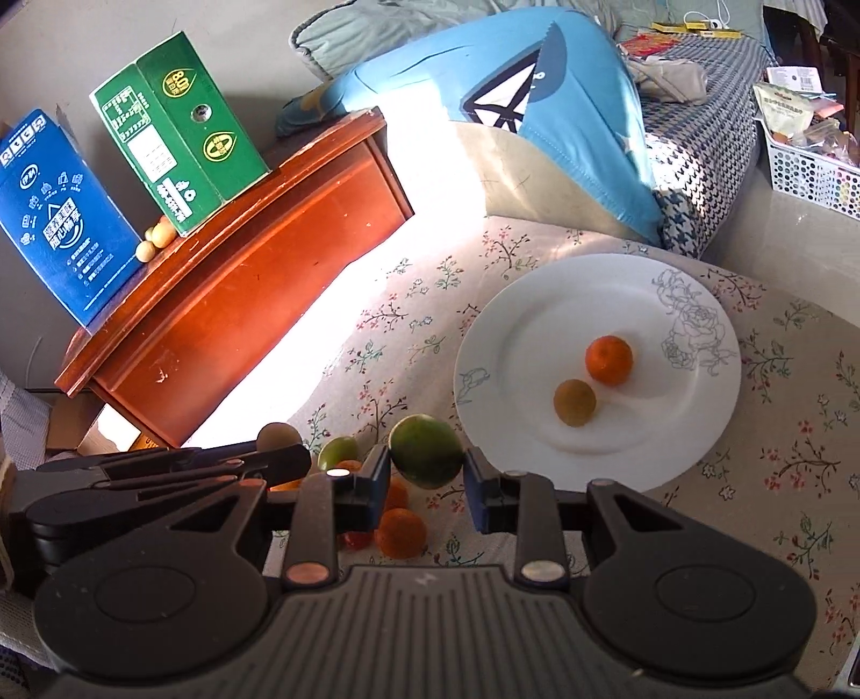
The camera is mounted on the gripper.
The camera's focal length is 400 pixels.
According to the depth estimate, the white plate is 213 millimetres from the camera.
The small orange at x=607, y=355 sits 231 millimetres from the camera.
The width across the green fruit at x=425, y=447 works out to 25 millimetres.
